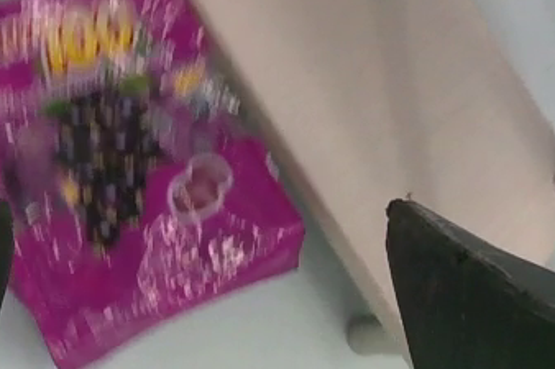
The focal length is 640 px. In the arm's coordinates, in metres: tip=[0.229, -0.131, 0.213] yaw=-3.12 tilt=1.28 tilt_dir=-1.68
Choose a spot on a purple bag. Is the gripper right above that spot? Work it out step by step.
Purple bag: at (109, 169)
Spot straight below the gripper: (66, 296)
Error right in the picture ≈ 0.015 m
Error up in the picture ≈ 0.057 m
Picture right, in the arm's axes = (cos(yaw), sin(yaw)) = (cos(-3.12), sin(-3.12)) = (-1.000, -0.022)
Picture up, in the arm's axes = (-sin(yaw), cos(yaw)) = (0.022, -1.000)
Move = error right × picture right + error up × picture up = 0.015 × (-1.000, -0.022) + 0.057 × (0.022, -1.000) = (-0.014, -0.057) m
Goal = tip + move = (0.229, -0.131) + (-0.014, -0.057) = (0.215, -0.188) m
Distance to move = √((-0.014)² + (-0.057)²) = 0.059 m
Lined up (within 0.02 m)? 0.059 ≥ 0.02, so no
